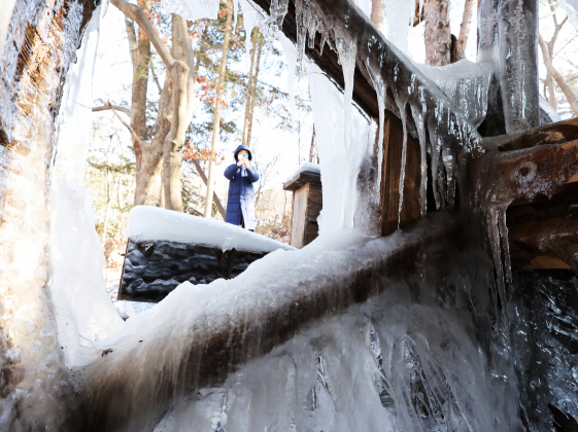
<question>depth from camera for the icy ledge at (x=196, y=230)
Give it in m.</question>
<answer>3.96</answer>
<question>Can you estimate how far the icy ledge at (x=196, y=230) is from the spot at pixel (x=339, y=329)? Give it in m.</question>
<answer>1.92</answer>
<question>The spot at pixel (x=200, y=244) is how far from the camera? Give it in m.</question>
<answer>3.98</answer>
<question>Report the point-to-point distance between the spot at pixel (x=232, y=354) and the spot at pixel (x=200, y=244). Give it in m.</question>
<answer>1.82</answer>
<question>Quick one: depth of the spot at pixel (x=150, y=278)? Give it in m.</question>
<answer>3.85</answer>
